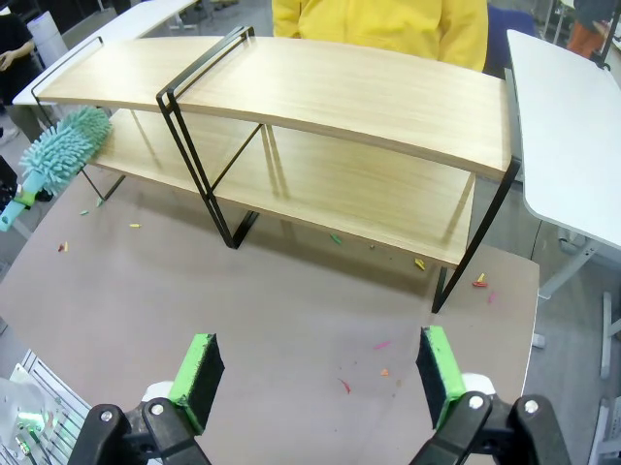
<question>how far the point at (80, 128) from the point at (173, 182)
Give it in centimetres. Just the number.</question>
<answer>26</answer>
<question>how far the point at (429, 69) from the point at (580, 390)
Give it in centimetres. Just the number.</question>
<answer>158</answer>
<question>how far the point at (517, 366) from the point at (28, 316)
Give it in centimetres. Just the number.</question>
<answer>103</answer>
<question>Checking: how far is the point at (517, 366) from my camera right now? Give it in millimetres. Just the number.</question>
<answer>507</answer>
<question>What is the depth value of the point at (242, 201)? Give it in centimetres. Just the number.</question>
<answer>54</answer>
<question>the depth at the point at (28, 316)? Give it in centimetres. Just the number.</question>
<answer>62</answer>
